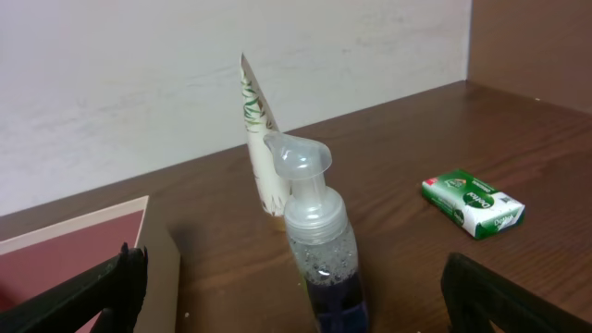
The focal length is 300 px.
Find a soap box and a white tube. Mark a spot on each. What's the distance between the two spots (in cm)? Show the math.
Soap box: pixel (474, 203), depth ≈ 30.5 cm
White tube: pixel (260, 139), depth ≈ 31.2 cm
Difference across the image ≈ 22.9 cm
Depth difference = 31.2 - 30.5 = 0.7 cm
Distance = sqrt(difference across the image^2 + depth difference^2) = sqrt(22.9^2 + 0.7^2) = 22.9 cm
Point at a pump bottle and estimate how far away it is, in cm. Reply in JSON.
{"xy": [319, 241], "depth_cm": 18.1}
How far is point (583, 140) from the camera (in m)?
0.405
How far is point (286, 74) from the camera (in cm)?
58.9
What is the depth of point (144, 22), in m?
0.492
